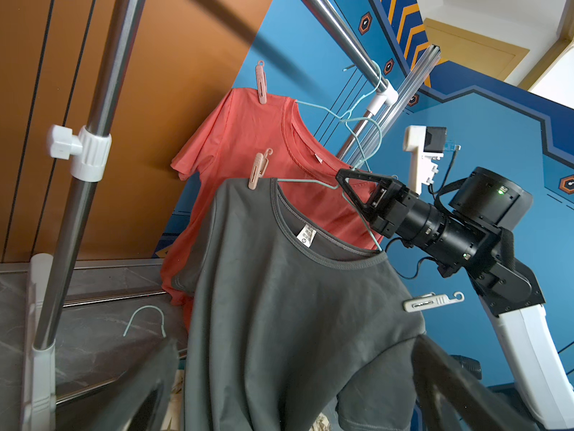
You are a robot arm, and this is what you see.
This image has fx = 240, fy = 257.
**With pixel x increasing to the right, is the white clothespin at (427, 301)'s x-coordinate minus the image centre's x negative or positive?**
positive

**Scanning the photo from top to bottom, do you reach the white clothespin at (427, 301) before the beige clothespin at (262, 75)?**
no

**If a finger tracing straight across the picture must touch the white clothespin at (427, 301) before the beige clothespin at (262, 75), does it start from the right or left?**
right

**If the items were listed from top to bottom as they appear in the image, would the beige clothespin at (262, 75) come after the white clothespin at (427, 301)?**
no

